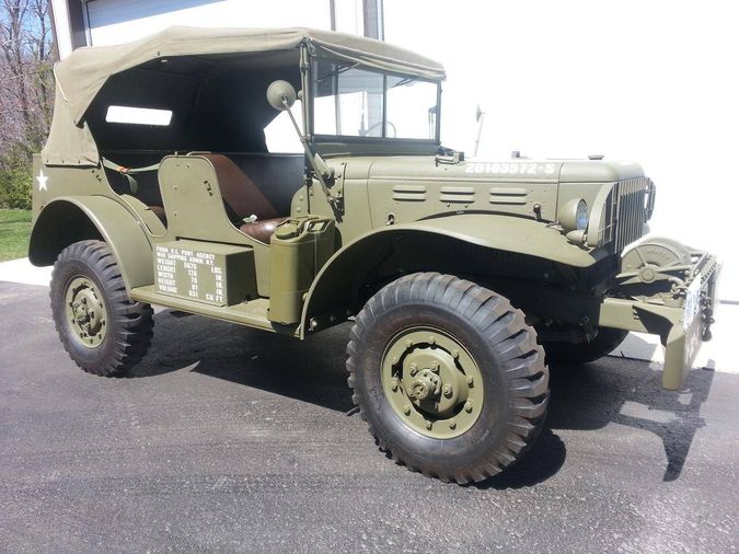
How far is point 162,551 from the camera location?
2.58 m

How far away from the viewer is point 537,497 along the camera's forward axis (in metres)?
2.92

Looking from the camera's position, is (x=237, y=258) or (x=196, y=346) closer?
(x=237, y=258)

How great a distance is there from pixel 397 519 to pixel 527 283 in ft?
4.62

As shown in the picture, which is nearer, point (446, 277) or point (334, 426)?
point (446, 277)

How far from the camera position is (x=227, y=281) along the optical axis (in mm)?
3752

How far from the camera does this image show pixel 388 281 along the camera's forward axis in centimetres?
379

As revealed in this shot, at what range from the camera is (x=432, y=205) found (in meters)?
3.34

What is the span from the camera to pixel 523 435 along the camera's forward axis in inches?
109

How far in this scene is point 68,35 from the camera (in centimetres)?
1189

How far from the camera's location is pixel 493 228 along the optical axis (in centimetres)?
292

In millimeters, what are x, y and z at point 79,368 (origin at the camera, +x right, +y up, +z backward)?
(-2197, -692, -4766)

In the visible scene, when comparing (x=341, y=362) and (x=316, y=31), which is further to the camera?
(x=341, y=362)

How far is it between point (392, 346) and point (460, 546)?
0.98 metres

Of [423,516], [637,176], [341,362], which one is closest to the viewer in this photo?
[423,516]

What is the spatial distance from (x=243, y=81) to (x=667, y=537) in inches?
170

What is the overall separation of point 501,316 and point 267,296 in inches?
65.7

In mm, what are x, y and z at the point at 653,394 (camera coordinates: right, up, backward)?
(1876, -779, -4164)

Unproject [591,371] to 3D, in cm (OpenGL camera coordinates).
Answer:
(162, -69, -458)

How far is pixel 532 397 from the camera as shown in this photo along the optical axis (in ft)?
9.07

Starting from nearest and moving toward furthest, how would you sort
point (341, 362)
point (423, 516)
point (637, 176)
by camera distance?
point (423, 516) < point (637, 176) < point (341, 362)

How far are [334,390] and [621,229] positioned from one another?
6.91 feet

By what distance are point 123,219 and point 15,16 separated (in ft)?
66.0
